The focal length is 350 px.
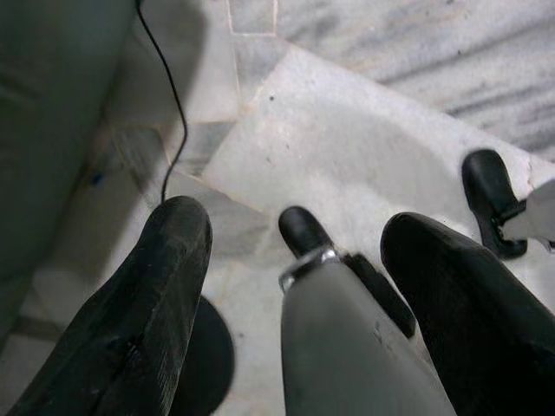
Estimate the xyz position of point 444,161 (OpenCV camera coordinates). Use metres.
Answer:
(0.284, -0.081, 0.609)

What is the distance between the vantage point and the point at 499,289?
0.063 meters

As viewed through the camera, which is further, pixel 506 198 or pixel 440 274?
pixel 506 198

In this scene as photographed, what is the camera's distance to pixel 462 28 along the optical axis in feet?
1.927

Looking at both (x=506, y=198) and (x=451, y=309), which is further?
(x=506, y=198)

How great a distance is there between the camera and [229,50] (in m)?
0.608

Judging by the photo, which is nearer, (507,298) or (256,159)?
(507,298)

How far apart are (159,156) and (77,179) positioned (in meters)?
0.162

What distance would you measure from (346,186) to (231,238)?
22.5 centimetres

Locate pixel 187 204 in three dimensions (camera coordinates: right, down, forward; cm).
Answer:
(-2.5, -0.1, 9.5)

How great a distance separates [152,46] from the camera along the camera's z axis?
0.610 m

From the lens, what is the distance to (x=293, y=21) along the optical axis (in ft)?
1.965

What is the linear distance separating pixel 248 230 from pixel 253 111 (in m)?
0.211

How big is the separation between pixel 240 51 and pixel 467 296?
62.1 centimetres

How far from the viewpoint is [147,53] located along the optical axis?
61.2 cm

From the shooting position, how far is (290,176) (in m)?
0.623

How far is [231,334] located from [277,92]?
44.5 cm

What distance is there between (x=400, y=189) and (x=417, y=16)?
11.51 inches

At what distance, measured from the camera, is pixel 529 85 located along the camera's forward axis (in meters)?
0.591

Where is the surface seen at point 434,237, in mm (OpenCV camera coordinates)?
(36, 7, 83)

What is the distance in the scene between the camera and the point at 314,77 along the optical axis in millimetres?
607
